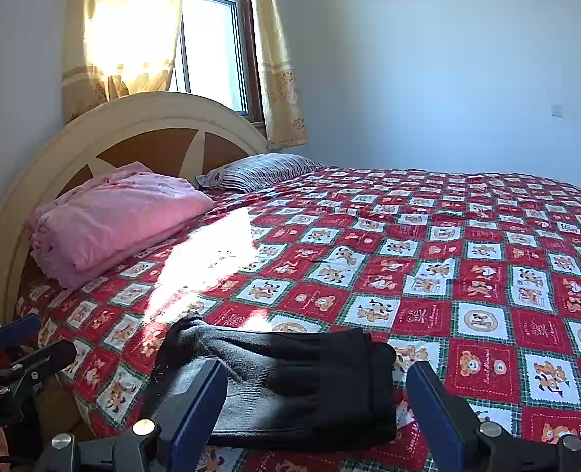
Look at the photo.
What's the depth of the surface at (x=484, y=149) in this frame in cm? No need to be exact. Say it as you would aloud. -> one hundred ninety-five centimetres
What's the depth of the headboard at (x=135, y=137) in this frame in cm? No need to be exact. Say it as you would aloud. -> one hundred nineteen centimetres
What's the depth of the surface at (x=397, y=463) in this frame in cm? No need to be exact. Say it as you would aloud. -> twenty-two centimetres
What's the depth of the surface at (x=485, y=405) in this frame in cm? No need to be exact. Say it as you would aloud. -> twenty-four centimetres
